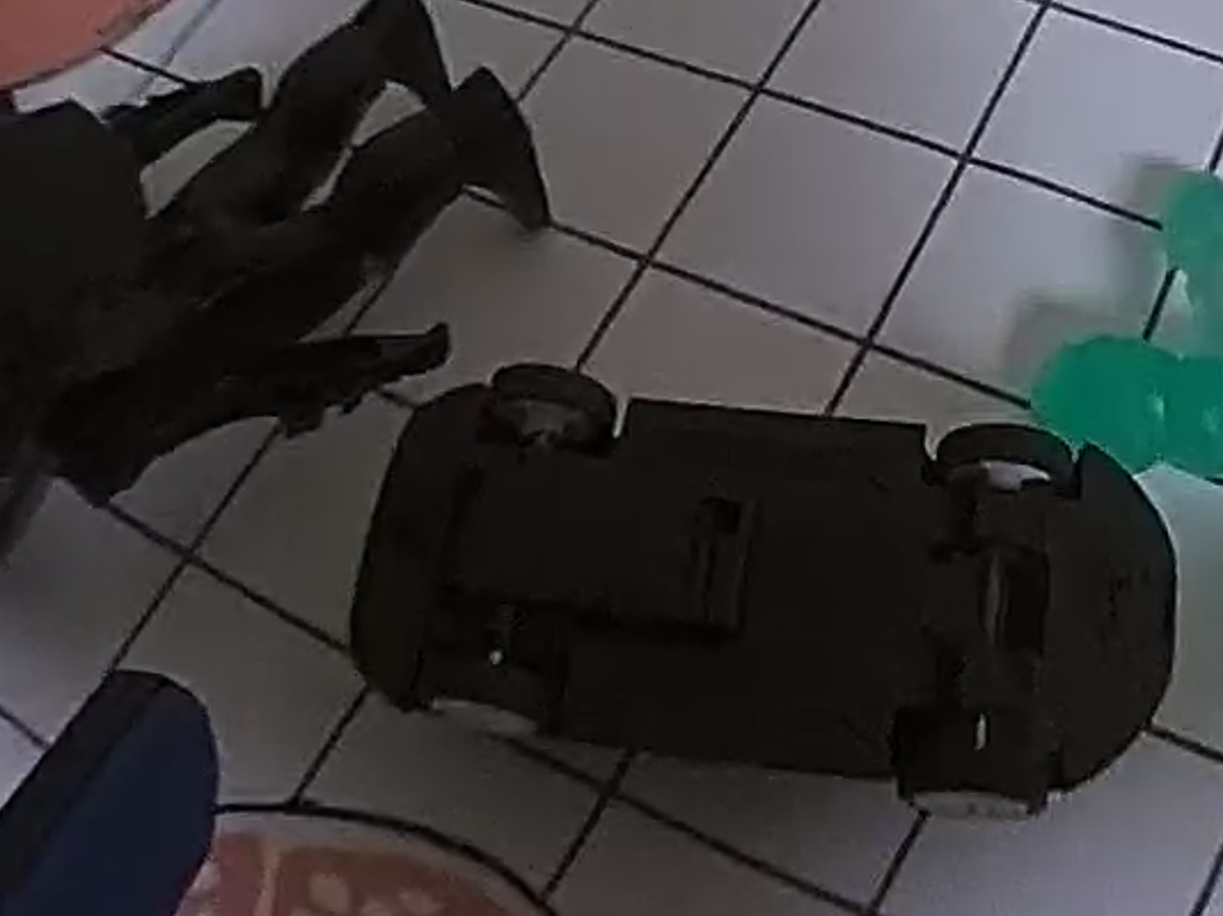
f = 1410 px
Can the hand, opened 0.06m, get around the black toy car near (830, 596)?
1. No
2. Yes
2. Yes
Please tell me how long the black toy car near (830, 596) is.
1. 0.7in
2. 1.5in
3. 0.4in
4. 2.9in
4. 2.9in
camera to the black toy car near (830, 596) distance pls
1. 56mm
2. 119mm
2. 119mm
